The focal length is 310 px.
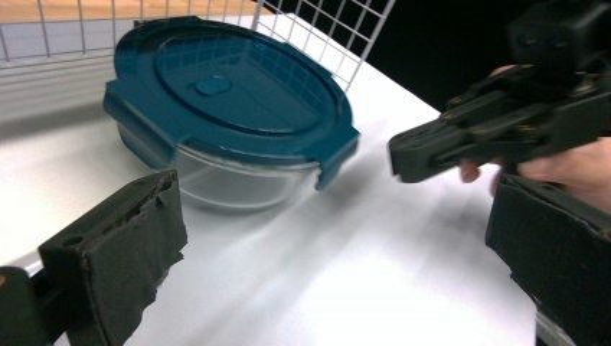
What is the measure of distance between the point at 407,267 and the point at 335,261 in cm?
6.4

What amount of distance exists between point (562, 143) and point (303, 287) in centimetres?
16.9

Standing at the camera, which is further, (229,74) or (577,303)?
(229,74)

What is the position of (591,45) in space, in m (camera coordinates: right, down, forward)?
(0.160, -0.072, 0.175)

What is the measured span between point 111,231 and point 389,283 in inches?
8.29

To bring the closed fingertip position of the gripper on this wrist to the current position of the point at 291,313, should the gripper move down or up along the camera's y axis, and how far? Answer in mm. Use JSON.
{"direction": "down", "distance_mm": 78}

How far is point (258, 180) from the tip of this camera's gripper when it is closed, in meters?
0.08

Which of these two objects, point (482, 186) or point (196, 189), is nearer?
point (196, 189)

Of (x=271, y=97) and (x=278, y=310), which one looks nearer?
(x=278, y=310)

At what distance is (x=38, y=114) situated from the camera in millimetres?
206

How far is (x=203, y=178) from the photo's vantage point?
0.582 ft

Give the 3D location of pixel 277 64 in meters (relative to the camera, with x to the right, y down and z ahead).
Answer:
(-0.022, -0.085, 0.243)

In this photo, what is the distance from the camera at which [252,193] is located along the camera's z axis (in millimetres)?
195

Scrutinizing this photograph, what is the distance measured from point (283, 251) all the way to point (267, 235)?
0.053ft

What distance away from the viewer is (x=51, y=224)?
0.534 feet

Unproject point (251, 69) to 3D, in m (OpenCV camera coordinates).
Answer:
(-0.040, -0.077, 0.232)

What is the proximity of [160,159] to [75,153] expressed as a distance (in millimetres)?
72

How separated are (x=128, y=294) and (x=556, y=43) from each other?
0.802 ft

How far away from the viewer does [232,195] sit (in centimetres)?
19.1

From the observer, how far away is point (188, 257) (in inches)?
7.51

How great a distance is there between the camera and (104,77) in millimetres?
254

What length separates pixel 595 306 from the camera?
6.2 centimetres

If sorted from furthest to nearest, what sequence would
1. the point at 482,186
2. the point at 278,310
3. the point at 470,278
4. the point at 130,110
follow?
1. the point at 482,186
2. the point at 470,278
3. the point at 278,310
4. the point at 130,110

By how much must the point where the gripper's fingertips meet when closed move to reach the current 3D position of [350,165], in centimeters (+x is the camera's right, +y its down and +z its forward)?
(3.6, -1.6, 20.4)

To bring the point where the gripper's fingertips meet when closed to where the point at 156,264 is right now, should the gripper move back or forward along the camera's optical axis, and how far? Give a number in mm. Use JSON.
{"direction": "back", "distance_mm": 39}

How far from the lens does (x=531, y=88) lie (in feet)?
0.64

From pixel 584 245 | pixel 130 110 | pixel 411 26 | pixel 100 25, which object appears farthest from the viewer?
pixel 411 26
